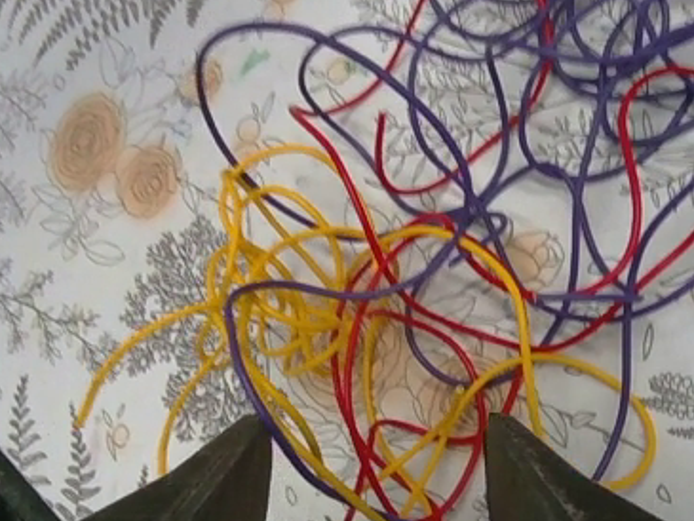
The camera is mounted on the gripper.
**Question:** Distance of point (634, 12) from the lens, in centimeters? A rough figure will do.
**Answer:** 20 cm

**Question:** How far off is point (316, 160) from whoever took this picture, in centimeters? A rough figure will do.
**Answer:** 24 cm

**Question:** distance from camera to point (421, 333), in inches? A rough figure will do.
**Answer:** 8 in

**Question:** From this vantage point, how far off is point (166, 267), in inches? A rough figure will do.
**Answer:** 10 in

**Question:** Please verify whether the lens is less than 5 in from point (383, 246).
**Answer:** no

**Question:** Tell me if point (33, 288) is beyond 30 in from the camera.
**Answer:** no

